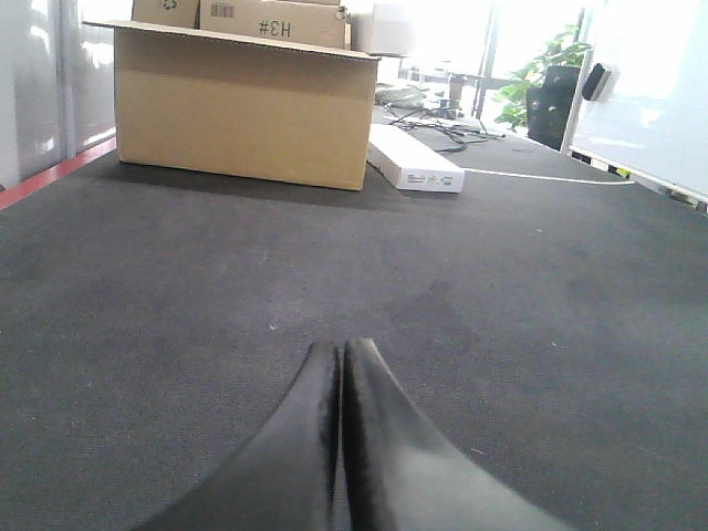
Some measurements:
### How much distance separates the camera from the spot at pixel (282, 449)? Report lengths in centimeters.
7.5 centimeters

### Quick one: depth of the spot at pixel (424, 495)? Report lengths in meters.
0.064 meters

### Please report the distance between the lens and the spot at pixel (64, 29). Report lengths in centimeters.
100.1 centimeters

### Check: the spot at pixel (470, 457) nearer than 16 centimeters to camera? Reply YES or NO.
NO

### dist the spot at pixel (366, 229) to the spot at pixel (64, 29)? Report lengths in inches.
26.8 inches

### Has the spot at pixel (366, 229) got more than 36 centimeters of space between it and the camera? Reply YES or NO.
YES

